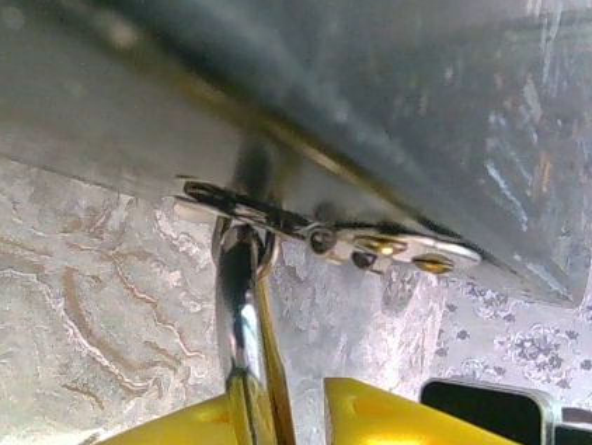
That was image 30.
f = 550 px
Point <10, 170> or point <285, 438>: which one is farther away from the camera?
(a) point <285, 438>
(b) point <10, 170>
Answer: b
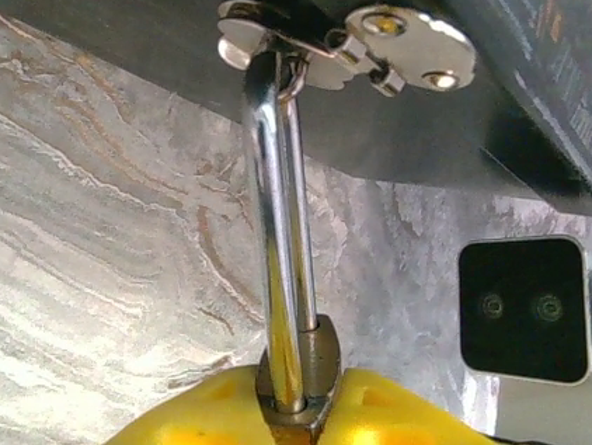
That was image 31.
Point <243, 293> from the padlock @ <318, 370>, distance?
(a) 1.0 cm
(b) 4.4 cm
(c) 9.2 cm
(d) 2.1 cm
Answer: c
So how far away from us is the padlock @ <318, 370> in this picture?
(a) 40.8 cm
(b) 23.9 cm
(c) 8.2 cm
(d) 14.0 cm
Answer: c
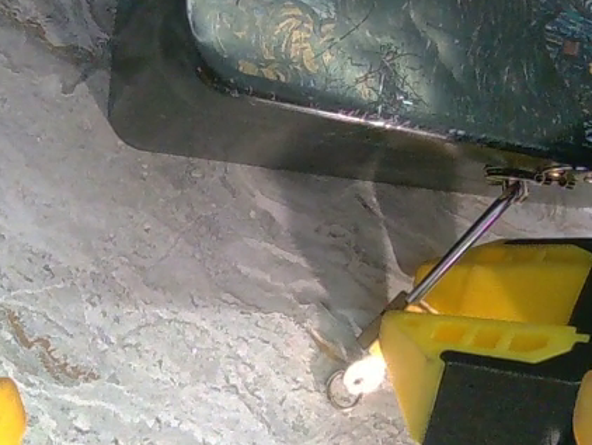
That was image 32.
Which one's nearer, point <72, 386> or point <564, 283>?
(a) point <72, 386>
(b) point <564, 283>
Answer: a
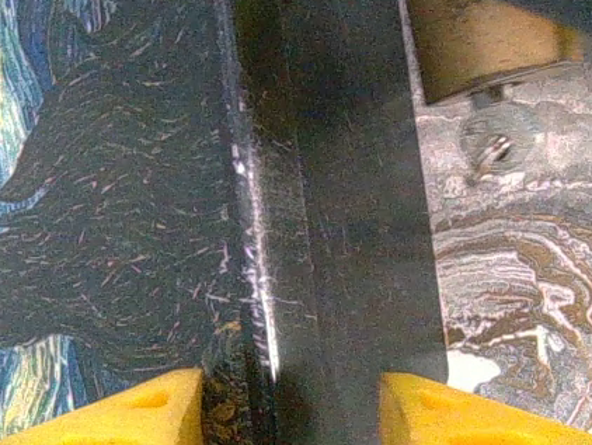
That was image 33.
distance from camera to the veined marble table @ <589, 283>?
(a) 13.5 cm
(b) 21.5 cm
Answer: a
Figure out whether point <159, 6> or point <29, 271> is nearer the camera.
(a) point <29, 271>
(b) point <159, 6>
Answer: b
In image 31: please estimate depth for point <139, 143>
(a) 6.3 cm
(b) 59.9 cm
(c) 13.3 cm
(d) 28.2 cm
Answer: c
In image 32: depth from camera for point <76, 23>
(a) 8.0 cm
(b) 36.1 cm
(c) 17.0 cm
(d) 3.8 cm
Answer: c
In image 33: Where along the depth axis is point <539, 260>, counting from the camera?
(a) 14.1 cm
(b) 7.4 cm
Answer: a
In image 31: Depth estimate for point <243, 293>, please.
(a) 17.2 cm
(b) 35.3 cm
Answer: a
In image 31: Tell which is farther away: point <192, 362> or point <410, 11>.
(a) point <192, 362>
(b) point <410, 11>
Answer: a
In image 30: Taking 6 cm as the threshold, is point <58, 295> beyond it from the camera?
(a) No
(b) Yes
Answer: b
